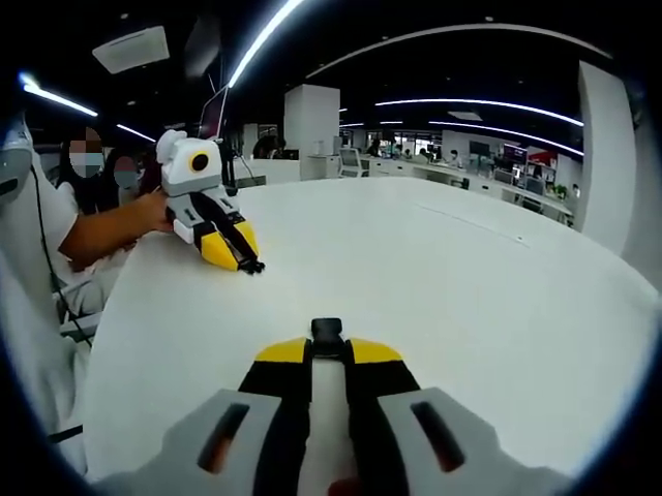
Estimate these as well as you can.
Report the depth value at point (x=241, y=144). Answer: 17.4 feet
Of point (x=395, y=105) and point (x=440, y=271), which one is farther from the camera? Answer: Point (x=395, y=105)
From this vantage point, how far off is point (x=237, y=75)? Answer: 9.5 feet
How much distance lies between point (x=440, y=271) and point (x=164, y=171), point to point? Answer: 1.1 feet
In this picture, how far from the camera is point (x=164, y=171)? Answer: 0.6 feet
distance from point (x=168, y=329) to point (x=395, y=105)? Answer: 20.0 feet
